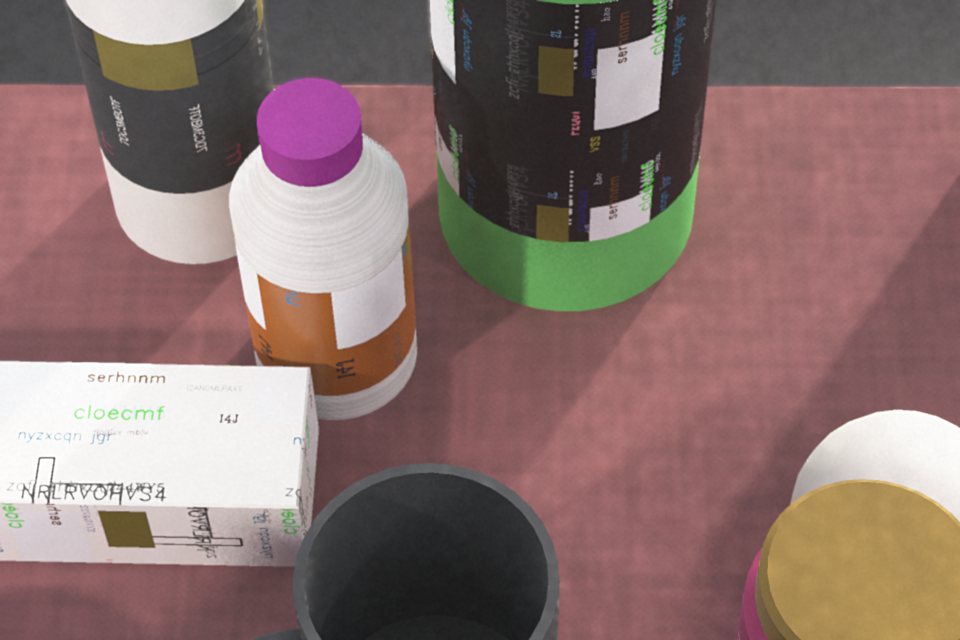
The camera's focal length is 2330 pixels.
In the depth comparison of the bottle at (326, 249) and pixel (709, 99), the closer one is the bottle at (326, 249).
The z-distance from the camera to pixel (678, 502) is 74.2 cm.
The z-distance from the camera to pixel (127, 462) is 70.7 cm.
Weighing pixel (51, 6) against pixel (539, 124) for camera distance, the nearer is pixel (539, 124).
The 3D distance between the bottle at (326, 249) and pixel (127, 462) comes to 9.1 cm.
